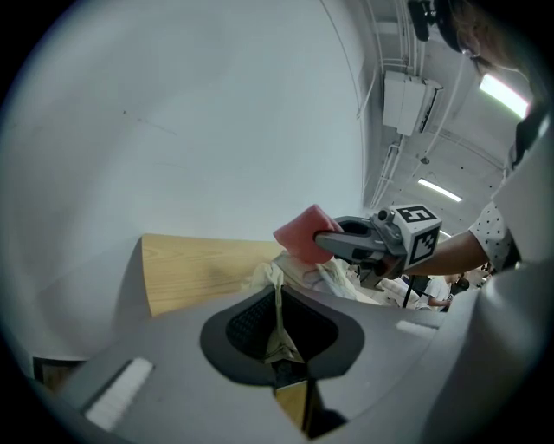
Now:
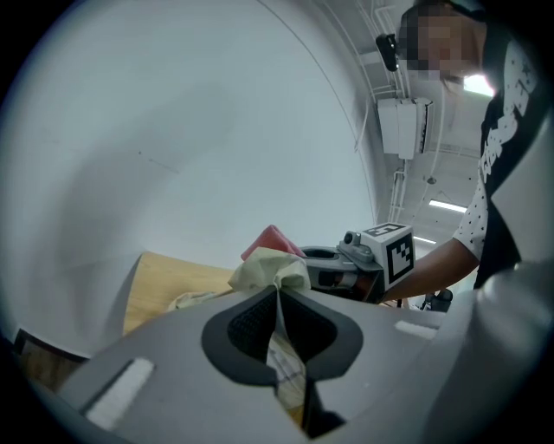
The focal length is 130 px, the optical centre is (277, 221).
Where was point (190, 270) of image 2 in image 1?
[201, 248]
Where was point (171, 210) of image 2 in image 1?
[171, 181]
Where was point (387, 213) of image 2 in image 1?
[375, 184]
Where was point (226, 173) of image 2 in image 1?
[232, 133]
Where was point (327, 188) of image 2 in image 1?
[328, 155]
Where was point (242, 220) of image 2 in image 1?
[249, 188]
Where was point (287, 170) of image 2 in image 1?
[295, 133]
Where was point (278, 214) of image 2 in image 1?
[283, 180]
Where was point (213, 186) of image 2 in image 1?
[218, 150]
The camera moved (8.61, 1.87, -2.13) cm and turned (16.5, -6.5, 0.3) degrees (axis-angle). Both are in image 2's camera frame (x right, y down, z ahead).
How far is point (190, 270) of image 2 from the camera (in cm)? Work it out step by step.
Same point in image 1: (201, 248)
Lens distortion: too large to triangulate
Depth by eye ≈ 32.9 cm
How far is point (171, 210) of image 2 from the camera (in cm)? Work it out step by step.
Same point in image 1: (171, 181)
Lens distortion: too large to triangulate
Depth by eye ≈ 32.0 cm
